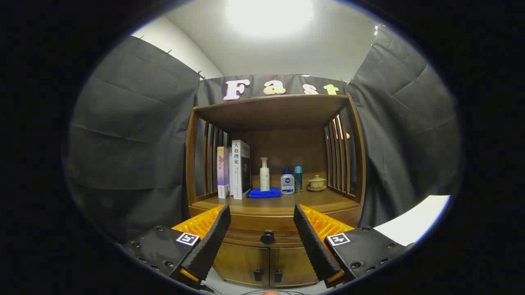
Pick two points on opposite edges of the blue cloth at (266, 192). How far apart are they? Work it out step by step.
Actual size ~ 12.7 cm
Edge pixels: (249, 193), (280, 192)
Size in pixels = sqrt((280 - 249)**2 + (193 - 192)**2) = 31 px
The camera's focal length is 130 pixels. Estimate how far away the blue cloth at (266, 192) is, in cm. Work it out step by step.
Depth = focal length * actual size / size in pixels = 130 * 12.7 / 31 = 53.3 cm
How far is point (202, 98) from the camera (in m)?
1.247
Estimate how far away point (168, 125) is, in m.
0.852
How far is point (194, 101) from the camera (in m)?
1.196
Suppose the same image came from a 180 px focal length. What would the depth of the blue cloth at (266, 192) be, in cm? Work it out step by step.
Depth = focal length * actual size / size in pixels = 180 * 12.7 / 31 = 73.7 cm
